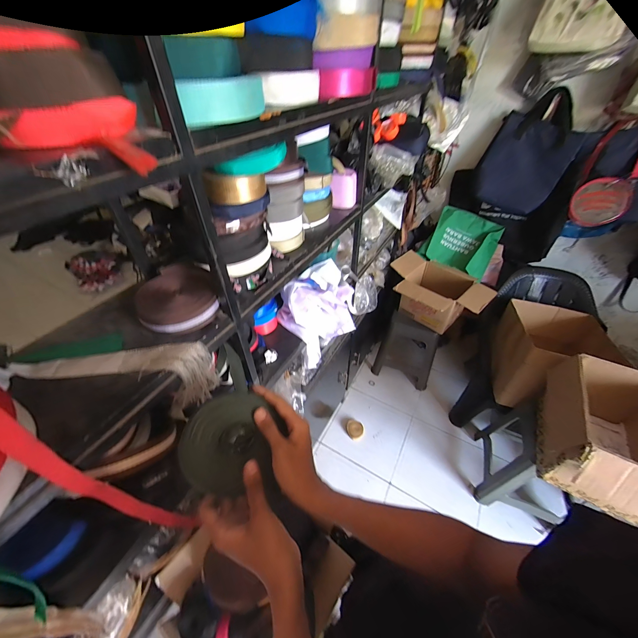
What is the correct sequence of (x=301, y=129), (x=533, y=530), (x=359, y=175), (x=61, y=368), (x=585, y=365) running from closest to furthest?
1. (x=61, y=368)
2. (x=301, y=129)
3. (x=359, y=175)
4. (x=585, y=365)
5. (x=533, y=530)

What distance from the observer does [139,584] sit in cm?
54.7

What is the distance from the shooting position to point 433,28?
79.4 cm

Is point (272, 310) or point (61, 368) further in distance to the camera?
point (272, 310)

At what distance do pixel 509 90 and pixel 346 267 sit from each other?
1.123m

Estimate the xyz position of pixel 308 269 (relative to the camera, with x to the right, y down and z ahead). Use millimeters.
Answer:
(-35, -159, 870)

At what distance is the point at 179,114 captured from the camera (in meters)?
0.287

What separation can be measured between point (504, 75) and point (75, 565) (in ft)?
6.553

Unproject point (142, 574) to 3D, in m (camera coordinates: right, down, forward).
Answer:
(-0.359, 0.518, 0.550)

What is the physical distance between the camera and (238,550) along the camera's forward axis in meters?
0.284

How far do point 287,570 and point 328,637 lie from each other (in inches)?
15.15

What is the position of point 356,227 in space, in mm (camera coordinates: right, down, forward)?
(120, -292, 861)

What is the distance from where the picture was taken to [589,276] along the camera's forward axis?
1628mm

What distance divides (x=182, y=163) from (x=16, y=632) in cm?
52.0

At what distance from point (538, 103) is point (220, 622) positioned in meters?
1.954

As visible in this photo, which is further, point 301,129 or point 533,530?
point 533,530

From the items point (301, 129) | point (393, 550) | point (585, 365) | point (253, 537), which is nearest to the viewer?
point (253, 537)

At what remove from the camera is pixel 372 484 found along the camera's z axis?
1.335 m

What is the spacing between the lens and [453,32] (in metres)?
0.920

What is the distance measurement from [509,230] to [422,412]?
1128mm

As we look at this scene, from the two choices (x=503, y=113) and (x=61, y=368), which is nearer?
(x=61, y=368)

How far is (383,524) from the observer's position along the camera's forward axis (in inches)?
13.18

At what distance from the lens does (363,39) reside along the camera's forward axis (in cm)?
50.4
